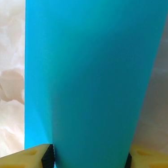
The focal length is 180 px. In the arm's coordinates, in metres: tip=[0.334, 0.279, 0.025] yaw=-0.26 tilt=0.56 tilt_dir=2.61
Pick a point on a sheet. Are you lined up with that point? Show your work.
Sheet: at (94, 65)
Spot straight below the gripper: (87, 152)
Error right in the image ≈ 0.003 m
Error up in the image ≈ 0.046 m
Image right, in the arm's axes = (cos(yaw), sin(yaw)) = (cos(-0.26), sin(-0.26)) = (0.966, -0.257)
Image up, in the arm's axes = (-sin(yaw), cos(yaw)) = (0.257, 0.966)
Move = error right × image right + error up × image up = 0.003 × (0.966, -0.257) + 0.046 × (0.257, 0.966) = (0.015, 0.044) m
New position = tip + move = (0.334, 0.279) + (0.015, 0.044) = (0.349, 0.323) m
Distance to move = √(0.015² + 0.044²) = 0.046 m
Lined up (within 0.02 m)? 0.046 ≥ 0.02, so no
